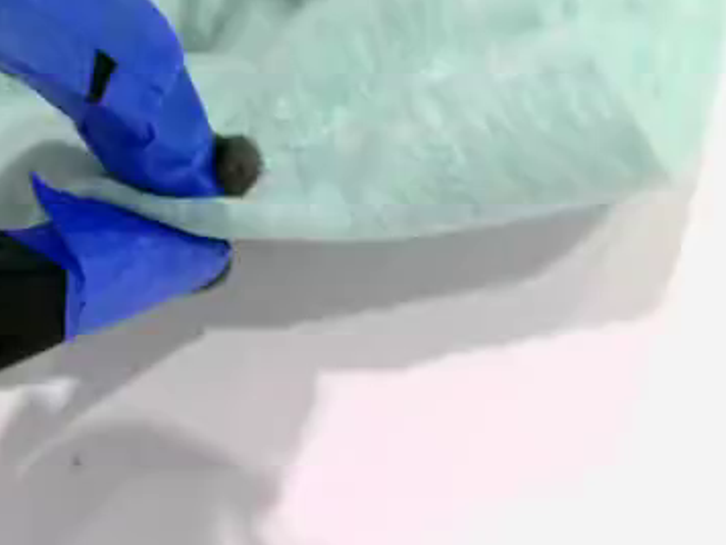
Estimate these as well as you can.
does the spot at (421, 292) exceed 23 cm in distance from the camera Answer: no
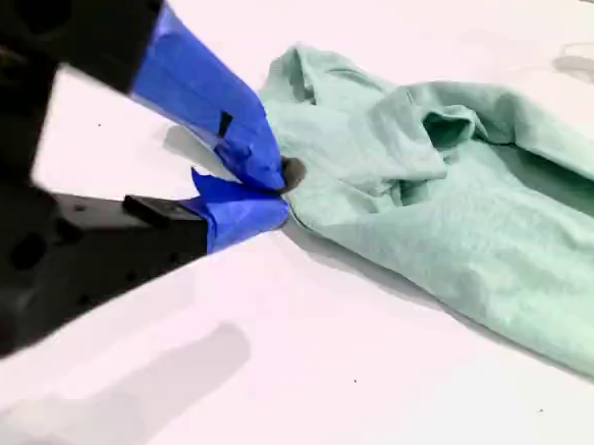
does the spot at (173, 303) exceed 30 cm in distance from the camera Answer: no
